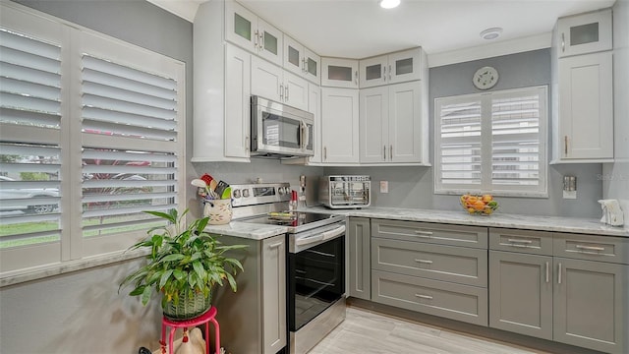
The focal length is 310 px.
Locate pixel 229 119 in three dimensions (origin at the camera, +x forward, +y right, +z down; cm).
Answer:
(222, -61, -41)

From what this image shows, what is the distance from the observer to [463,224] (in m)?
2.54

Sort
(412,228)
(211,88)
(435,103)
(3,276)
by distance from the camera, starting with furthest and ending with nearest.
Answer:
1. (435,103)
2. (412,228)
3. (211,88)
4. (3,276)

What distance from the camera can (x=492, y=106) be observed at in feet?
9.82

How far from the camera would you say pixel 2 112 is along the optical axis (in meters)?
1.42

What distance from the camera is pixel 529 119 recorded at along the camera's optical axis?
9.35 ft

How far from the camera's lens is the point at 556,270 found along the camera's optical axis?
2223 mm

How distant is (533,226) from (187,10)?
2969 mm

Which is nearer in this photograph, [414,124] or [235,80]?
[235,80]

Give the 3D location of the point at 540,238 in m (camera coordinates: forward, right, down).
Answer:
(2.27, 1.65, 0.45)

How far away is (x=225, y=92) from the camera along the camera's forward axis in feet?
7.20

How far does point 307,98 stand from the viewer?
304 centimetres

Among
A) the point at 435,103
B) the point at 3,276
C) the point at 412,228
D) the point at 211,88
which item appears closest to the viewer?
the point at 3,276

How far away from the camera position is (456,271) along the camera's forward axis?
257cm

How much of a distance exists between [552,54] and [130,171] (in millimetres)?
3420

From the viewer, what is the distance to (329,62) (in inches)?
130

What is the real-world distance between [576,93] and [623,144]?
50 centimetres

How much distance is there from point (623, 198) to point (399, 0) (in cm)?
209

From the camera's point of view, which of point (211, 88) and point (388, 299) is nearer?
point (211, 88)

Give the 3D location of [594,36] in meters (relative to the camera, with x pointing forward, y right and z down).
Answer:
(2.35, 2.12, -1.06)

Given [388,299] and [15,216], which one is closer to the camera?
[15,216]

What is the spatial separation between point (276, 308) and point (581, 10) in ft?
10.2

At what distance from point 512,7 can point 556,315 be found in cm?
226
